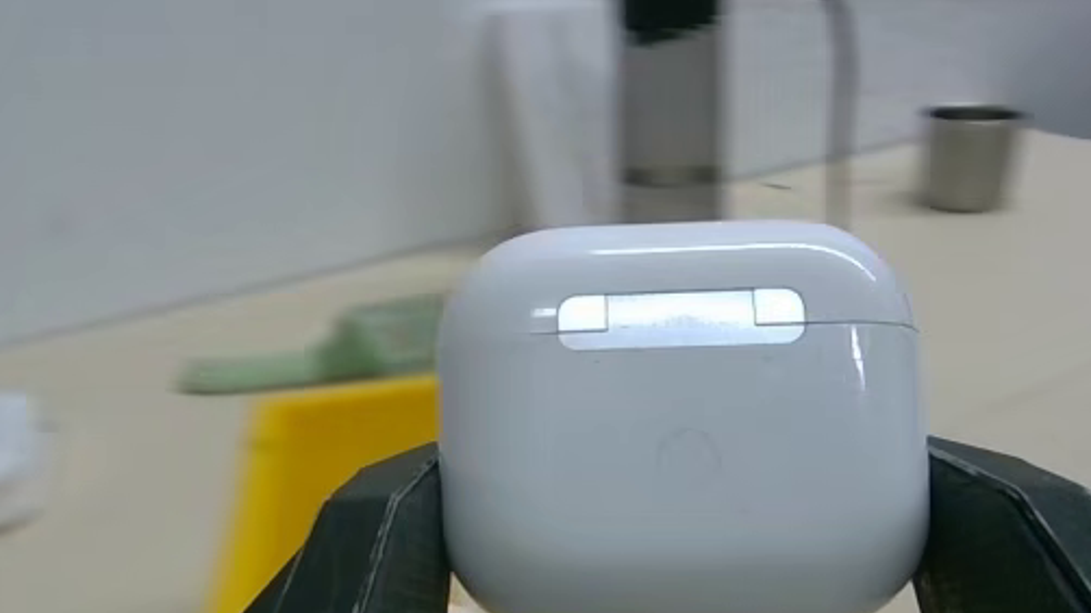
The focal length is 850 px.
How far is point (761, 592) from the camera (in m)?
0.086
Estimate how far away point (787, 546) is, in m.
0.085
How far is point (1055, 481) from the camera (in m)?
0.077
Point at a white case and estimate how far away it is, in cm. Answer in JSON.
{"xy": [683, 429], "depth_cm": 8.8}
